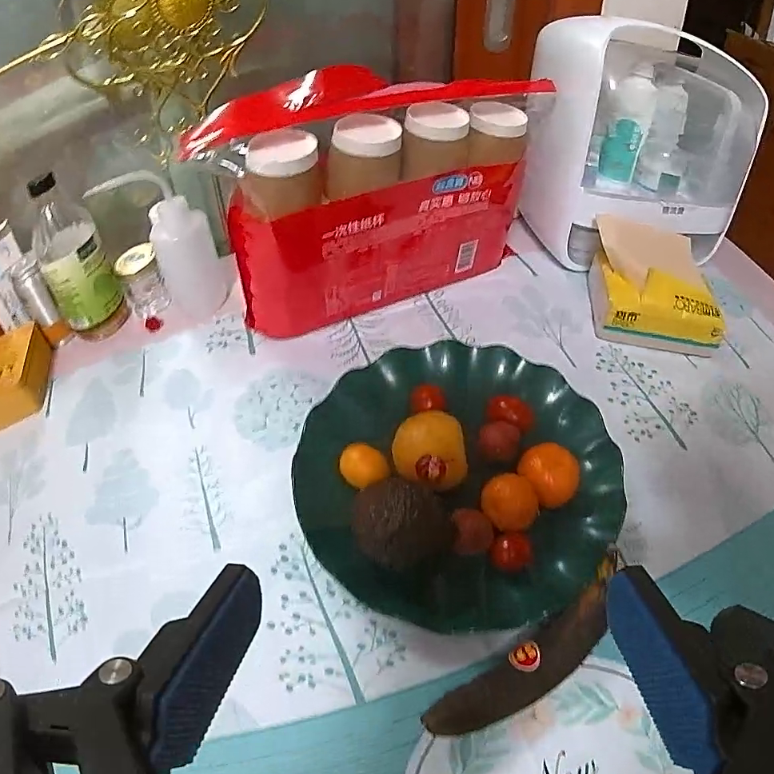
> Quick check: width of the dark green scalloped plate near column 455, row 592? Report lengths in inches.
9.3 inches
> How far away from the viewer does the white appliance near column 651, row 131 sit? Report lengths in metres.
0.446 metres
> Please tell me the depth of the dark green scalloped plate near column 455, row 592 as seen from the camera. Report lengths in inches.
12.2 inches
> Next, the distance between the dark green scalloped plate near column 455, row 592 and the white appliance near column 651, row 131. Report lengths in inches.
21.1 inches
